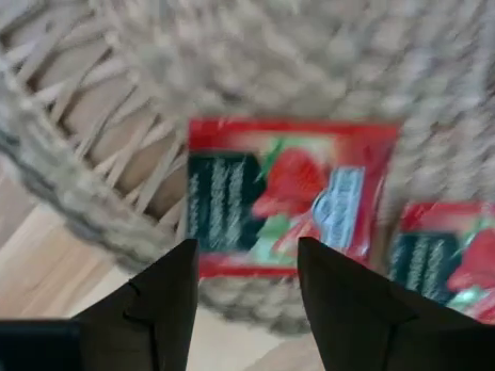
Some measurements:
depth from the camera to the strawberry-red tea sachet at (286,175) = 5.2 in
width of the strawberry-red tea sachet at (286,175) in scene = 2.9 in
